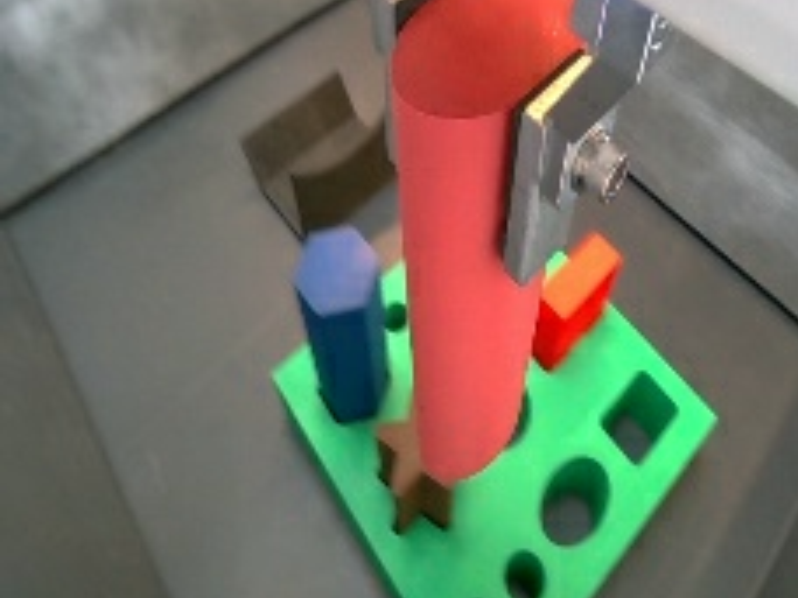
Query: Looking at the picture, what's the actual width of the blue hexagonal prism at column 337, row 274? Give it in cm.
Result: 4.6 centimeters
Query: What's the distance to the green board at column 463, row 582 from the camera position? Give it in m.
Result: 0.340 meters
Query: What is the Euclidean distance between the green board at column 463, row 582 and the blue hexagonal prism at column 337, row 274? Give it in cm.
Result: 16.2 centimeters
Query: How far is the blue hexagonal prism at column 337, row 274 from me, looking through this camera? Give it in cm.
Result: 31.7 centimeters
